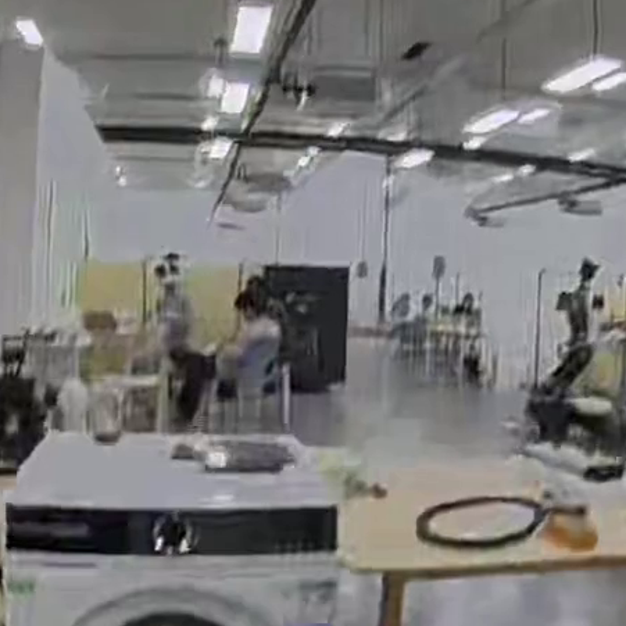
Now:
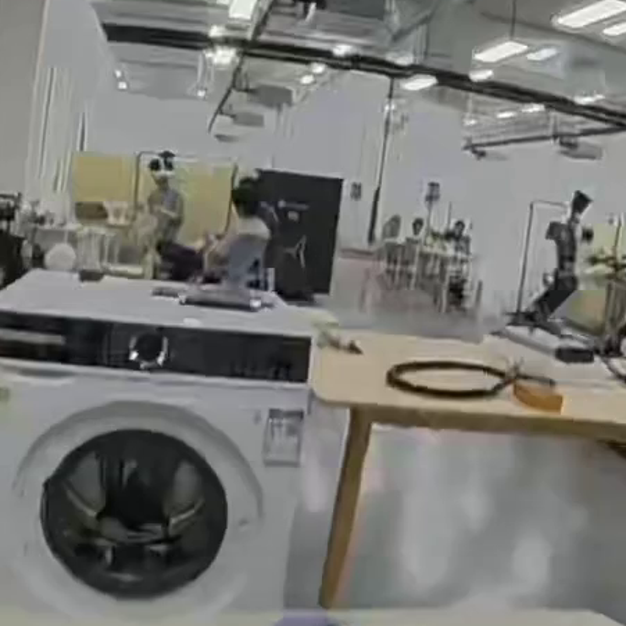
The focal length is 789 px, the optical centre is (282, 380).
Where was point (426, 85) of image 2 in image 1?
[422, 159]
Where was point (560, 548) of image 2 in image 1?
[601, 624]
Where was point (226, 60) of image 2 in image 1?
[223, 152]
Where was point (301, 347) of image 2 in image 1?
[328, 514]
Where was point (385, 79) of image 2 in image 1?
[381, 157]
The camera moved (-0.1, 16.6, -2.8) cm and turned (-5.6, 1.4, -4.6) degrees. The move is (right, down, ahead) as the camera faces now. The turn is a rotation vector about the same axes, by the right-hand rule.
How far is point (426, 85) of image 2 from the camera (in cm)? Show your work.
Same point in image 1: (422, 159)
Lens distortion: too large to triangulate
Estimated depth: about 764.6 cm
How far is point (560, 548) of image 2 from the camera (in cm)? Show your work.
Same point in image 1: (601, 624)
Lens distortion: too large to triangulate
Estimated depth: about 284.3 cm
